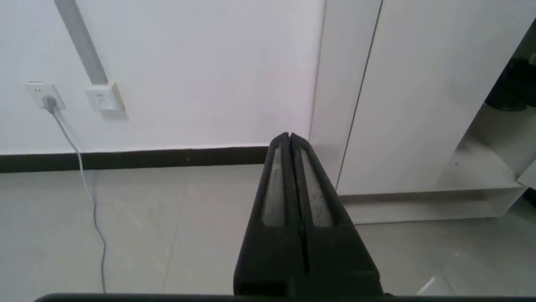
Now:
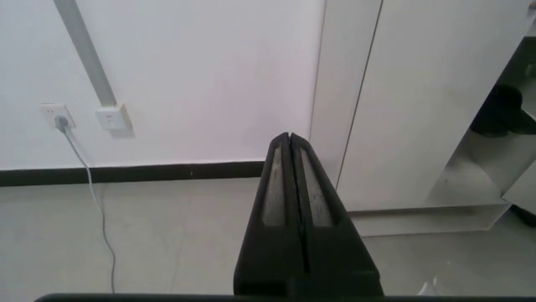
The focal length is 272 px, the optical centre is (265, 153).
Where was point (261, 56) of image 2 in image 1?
[261, 30]
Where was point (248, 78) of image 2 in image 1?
[247, 54]
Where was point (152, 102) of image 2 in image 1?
[146, 81]
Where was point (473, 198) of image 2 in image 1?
[485, 182]
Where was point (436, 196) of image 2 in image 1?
[446, 180]
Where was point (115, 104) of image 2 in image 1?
[106, 83]
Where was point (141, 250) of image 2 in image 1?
[134, 238]
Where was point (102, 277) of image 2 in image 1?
[92, 267]
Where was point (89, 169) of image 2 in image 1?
[80, 155]
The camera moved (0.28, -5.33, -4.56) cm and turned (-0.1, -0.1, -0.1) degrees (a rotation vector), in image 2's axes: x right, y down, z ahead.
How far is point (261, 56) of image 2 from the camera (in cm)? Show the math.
Same point in image 1: (261, 30)
Lens distortion: small
Without the rotation = (261, 30) rotated by (0.1, 0.1, 0.1) degrees = (262, 29)
Disparity in y = 29 - 56 = -27 px
Pixels from centre = 29 - 153 = -124 px
Depth = (focal length * move down - pixels from centre * move ahead) / disparity = (272 * (-5.33) - (-124) * (-4.56)) / (-27) = (-1449.76 - 565.44) / (-27) = -2015.2 / (-27) = 74.6 cm
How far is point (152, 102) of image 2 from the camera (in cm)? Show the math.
Same point in image 1: (146, 81)
Lens distortion: small
Without the rotation = (146, 81) rotated by (0.1, 0.1, 0.1) degrees = (147, 80)
Disparity in y = 80 - 102 = -22 px
Pixels from centre = 80 - 153 = -73 px
Depth = (focal length * move down - pixels from centre * move ahead) / disparity = (272 * (-5.33) - (-73) * (-4.56)) / (-22) = (-1449.76 - 332.88) / (-22) = -1782.64 / (-22) = 81.0 cm
